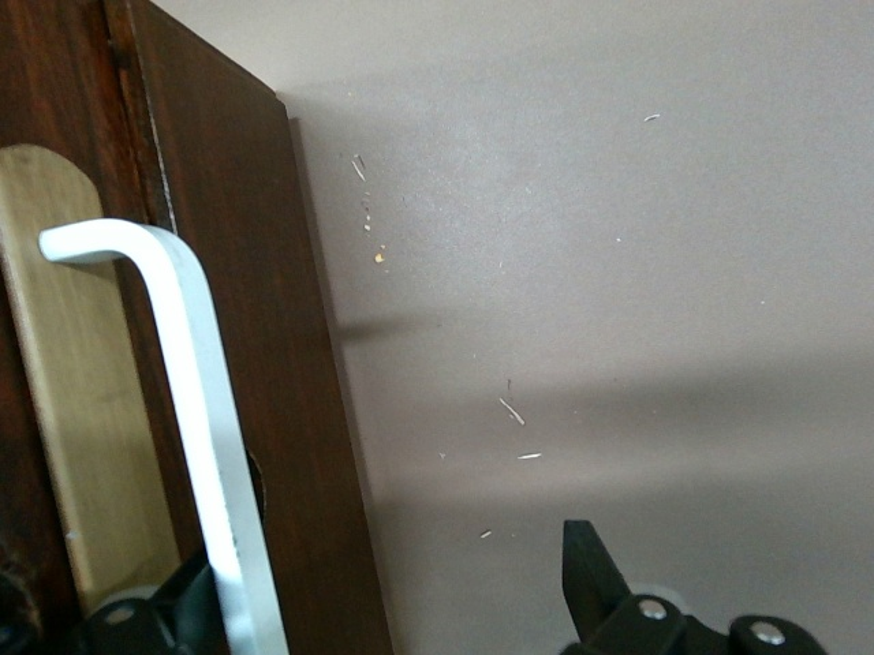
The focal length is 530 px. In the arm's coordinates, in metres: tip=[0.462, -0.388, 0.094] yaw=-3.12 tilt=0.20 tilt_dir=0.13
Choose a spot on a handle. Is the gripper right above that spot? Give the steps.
Handle: pixel (191, 410)
Where the gripper would land: (461, 435)
Offset right in the picture: about -0.035 m
Offset up in the picture: about 0.051 m
Picture right, in the arm's axes = (cos(yaw), sin(yaw)) = (cos(-3.12), sin(-3.12)) = (-1.000, -0.022)
Picture up, in the arm's axes = (-sin(yaw), cos(yaw)) = (0.022, -1.000)
Move = offset right * picture right + offset up * picture up = -0.035 * (-1.000, -0.022) + 0.051 * (0.022, -1.000) = (0.036, -0.050) m
Target = tip + move = (0.462, -0.388) + (0.036, -0.050) = (0.498, -0.438) m
Length of the move = sqrt(0.036^2 + (-0.050)^2) = 0.062 m
Lined up (within 0.02 m)? 0.062 >= 0.02, so no
